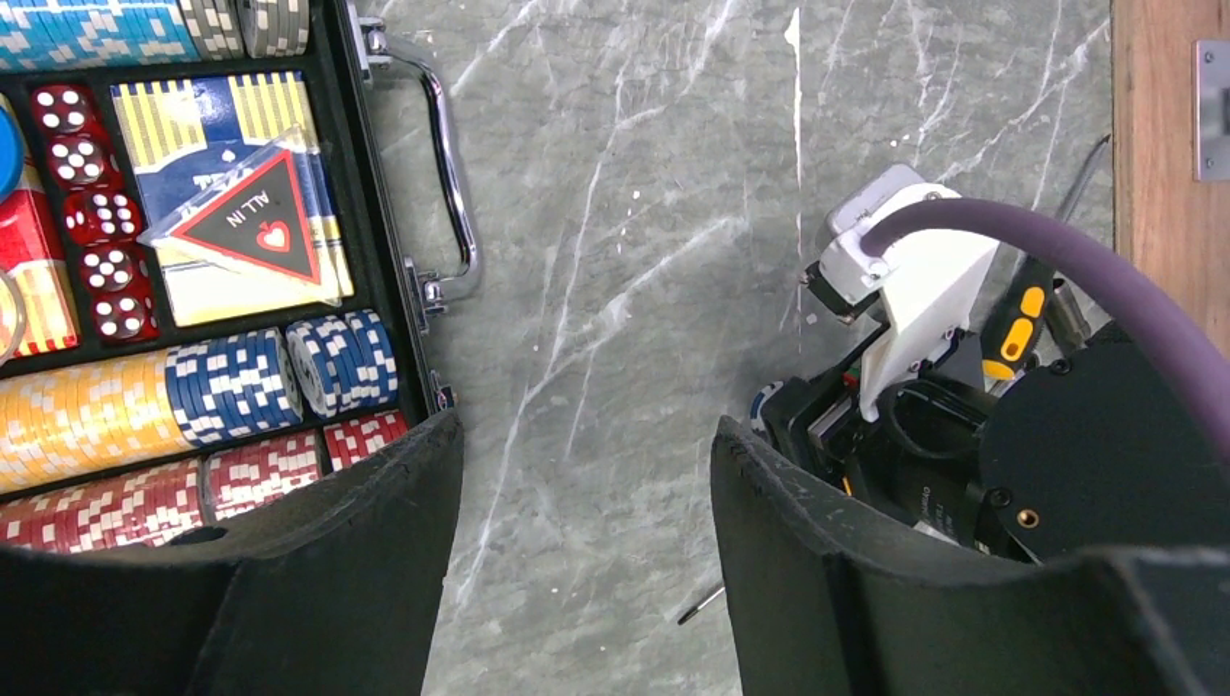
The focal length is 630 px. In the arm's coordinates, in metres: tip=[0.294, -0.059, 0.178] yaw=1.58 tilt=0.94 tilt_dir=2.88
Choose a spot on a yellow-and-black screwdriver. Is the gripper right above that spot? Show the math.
Yellow-and-black screwdriver: pixel (1014, 319)
Spot straight below the gripper: (485, 387)
Error right in the picture: about 0.324 m
Error up in the picture: about 0.042 m
Picture right, in the arm's axes = (cos(yaw), sin(yaw)) = (cos(1.58), sin(1.58)) = (-0.009, 1.000)
Picture up, in the arm's axes = (-sin(yaw), cos(yaw)) = (-1.000, -0.009)
Move = error right * picture right + error up * picture up = 0.324 * (-0.009, 1.000) + 0.042 * (-1.000, -0.009) = (-0.045, 0.324) m
Target = tip + move = (0.294, -0.059) + (-0.045, 0.324) = (0.249, 0.265) m
Distance to move = sqrt((-0.045)^2 + 0.324^2) = 0.327 m
Lined up (within 0.02 m)? 0.327 >= 0.02, so no
